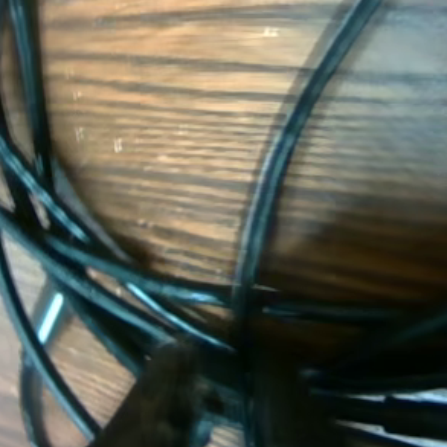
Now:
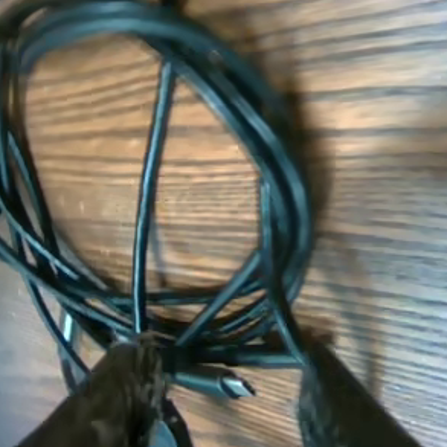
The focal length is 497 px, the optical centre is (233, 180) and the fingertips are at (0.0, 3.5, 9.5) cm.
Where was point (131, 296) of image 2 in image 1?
[193, 289]
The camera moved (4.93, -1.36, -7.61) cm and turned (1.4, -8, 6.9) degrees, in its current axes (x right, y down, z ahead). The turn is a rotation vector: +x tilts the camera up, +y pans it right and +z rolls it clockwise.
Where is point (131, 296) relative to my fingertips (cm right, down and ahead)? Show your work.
Match in image 1: (193, 289)
Lens distortion: small
Without the rotation = (193, 289) rotated by (-1.4, 8, -6.9) degrees = (277, 302)
Shift in x = 277 - 131 = 146 px
Pixels from centre = 277 - 233 = 44 px
Depth = (focal length · move right - pixels from centre · move ahead) / shift = (497 · 4.93 - 44 · (-7.61)) / 146 = (2450.21 - (-334.84)) / 146 = 2785.05 / 146 = 19.1 cm
Right of the camera = (x - centre x) · depth / focal length = (131 - 233) · 19.1 / 497 = -3.9 cm
Down from the camera = (y - centre y) · depth / focal length = (296 - 180) · 19.1 / 497 = 4.5 cm
Offset = (right, down, depth) - fingertips = (-3.9, 4.5, 19.1) - (0.0, 3.5, 9.5) = (-3.9, 1.0, 9.6) cm
Between the fingers? no
